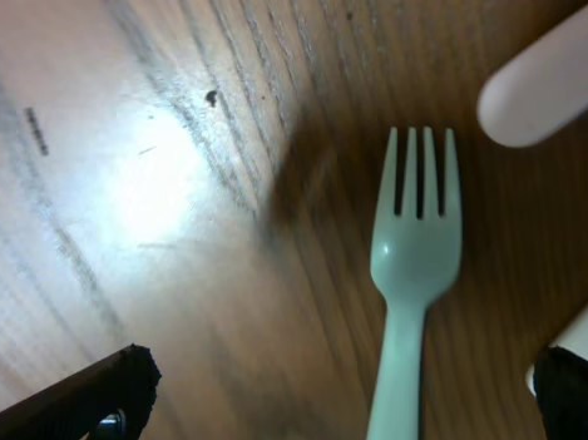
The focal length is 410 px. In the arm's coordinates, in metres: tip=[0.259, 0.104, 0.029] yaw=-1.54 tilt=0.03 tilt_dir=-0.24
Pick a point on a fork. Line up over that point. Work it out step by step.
Fork: at (416, 248)
Where the gripper would land: (337, 276)
Gap right in the image ≈ 0.023 m
Gap up in the image ≈ 0.017 m
Image right, in the arm's axes = (cos(yaw), sin(yaw)) = (cos(-1.54), sin(-1.54)) = (0.031, -1.000)
Image up, in the arm's axes = (-sin(yaw), cos(yaw)) = (1.000, 0.031)
Move = gap right × image right + gap up × image up = 0.023 × (0.031, -1.000) + 0.017 × (1.000, 0.031) = (0.018, -0.022) m
Target = tip + move = (0.259, 0.104) + (0.018, -0.022) = (0.277, 0.082) m
Length of the move = √(0.018² + (-0.022)²) = 0.028 m
Lined up before the move (within 0.02 m)? 0.028 ≥ 0.02, so no
